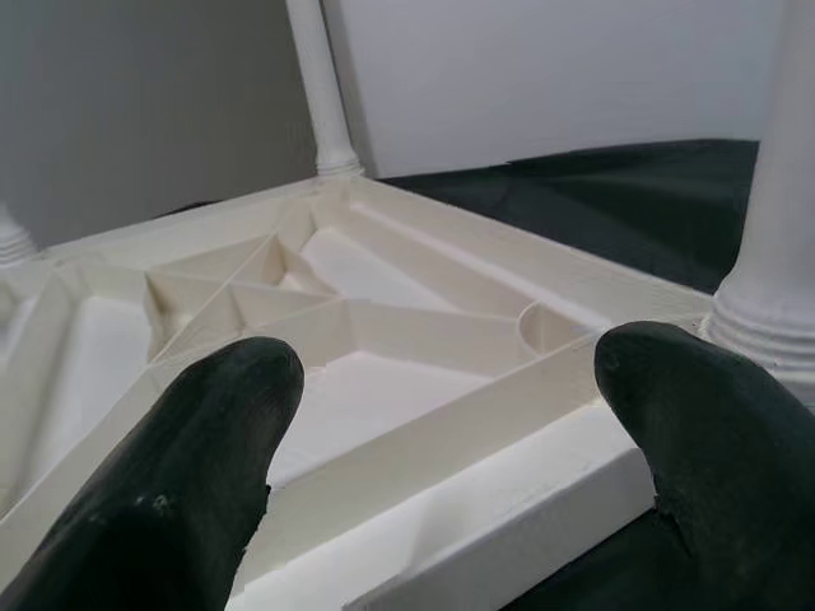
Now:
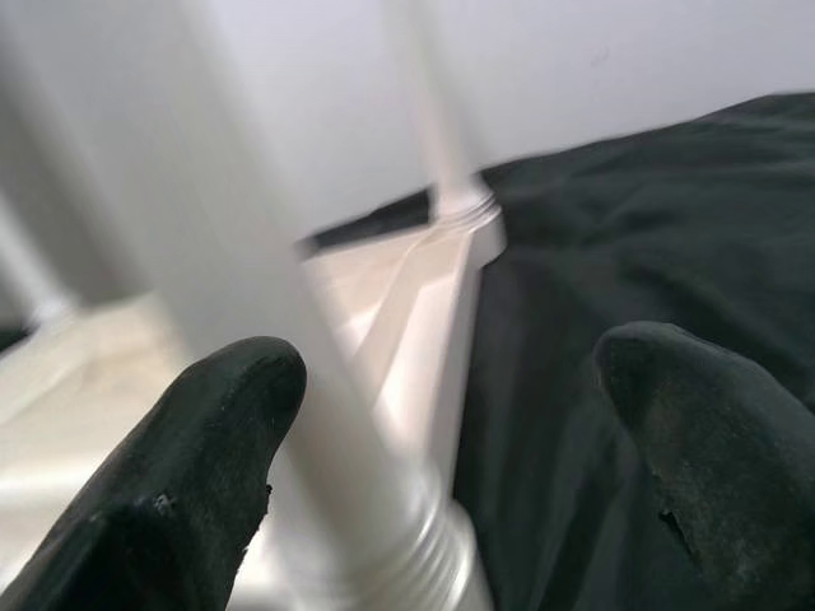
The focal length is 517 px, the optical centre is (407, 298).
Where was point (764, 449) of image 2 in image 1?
on the gripper
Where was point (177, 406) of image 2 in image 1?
on the gripper
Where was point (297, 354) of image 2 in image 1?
on the gripper
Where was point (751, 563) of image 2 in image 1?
on the gripper
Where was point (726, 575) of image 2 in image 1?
on the gripper
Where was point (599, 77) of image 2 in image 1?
out of view
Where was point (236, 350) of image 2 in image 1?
on the gripper
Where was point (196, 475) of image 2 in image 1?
on the gripper
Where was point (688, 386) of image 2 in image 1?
on the gripper
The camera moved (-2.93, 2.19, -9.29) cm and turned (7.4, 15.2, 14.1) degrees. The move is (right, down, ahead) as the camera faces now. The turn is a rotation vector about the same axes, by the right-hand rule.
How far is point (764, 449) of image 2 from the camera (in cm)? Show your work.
Same point in image 1: it moves with the camera, so can't triangulate
Estimated depth: about 6.2 cm
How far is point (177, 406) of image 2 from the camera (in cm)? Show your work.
Same point in image 1: it moves with the camera, so can't triangulate
Estimated depth: about 7.0 cm
